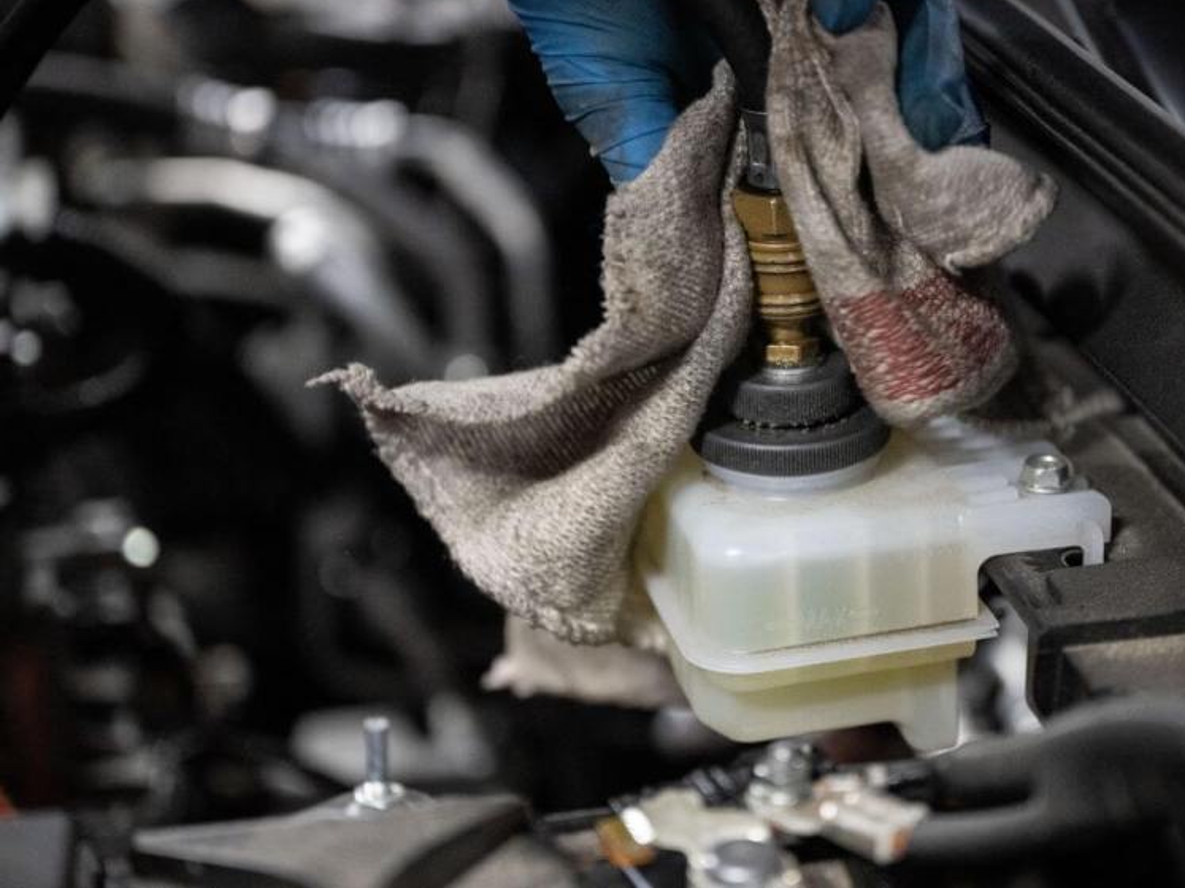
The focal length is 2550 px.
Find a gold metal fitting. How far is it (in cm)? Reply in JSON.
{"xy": [779, 279], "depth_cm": 69.8}
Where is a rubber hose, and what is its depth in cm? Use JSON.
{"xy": [1152, 787], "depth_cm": 57.6}
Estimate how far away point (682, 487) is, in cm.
72.0
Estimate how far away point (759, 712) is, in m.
0.724
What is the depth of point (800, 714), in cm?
72.8
